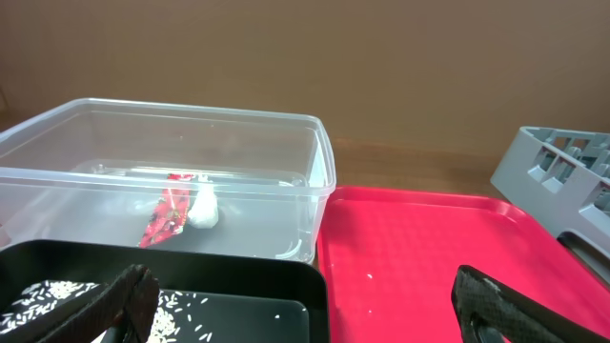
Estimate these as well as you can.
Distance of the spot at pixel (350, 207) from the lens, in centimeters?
41.8cm
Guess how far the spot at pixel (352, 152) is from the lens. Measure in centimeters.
57.1cm
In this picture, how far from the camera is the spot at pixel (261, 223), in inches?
11.9in
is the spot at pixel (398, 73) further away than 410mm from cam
yep
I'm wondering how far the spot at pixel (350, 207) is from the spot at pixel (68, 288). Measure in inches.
12.2in
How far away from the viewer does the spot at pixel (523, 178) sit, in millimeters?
462mm
